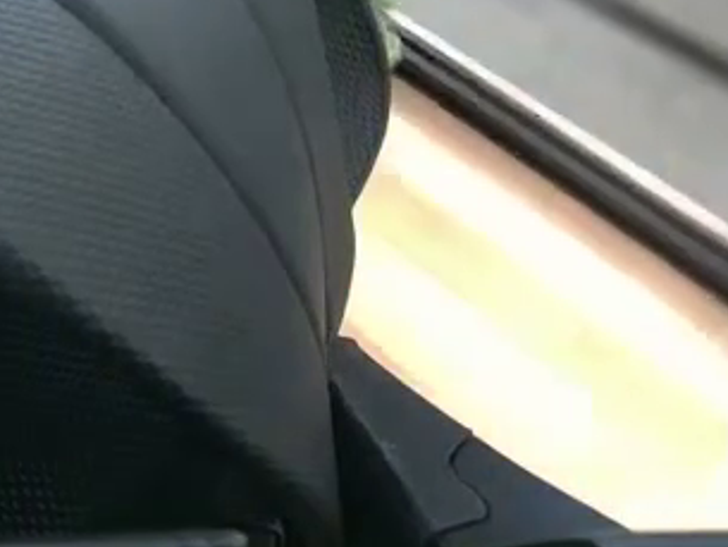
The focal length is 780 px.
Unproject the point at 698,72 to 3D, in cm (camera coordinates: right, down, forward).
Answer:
(69.8, -42.8, 175.0)

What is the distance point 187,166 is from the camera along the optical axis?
0.07 meters

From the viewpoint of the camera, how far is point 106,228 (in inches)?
2.56

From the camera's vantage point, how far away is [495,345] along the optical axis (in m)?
0.40

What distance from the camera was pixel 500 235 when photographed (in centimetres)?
43.5

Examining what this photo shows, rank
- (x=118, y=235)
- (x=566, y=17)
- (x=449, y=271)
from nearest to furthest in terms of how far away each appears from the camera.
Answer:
(x=118, y=235), (x=449, y=271), (x=566, y=17)

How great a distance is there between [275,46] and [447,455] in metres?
0.06

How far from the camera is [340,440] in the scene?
0.281ft

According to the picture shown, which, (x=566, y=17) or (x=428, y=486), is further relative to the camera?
(x=566, y=17)

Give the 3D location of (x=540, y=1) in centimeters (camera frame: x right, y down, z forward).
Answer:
(39.1, -61.5, 180.2)

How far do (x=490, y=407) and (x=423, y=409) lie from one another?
0.31 meters

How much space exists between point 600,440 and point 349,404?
0.33 m

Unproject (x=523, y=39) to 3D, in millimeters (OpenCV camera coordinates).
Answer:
(340, -509, 1734)

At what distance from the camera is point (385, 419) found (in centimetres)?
8.1

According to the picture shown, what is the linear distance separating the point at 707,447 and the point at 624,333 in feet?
0.21

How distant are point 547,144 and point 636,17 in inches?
60.31

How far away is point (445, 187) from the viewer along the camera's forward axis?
445mm

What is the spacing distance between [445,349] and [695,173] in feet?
4.52

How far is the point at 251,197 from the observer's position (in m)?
0.08

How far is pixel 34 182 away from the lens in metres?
0.06

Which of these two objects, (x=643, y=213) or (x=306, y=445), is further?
(x=643, y=213)

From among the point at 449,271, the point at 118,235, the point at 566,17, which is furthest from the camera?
the point at 566,17

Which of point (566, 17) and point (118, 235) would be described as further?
point (566, 17)
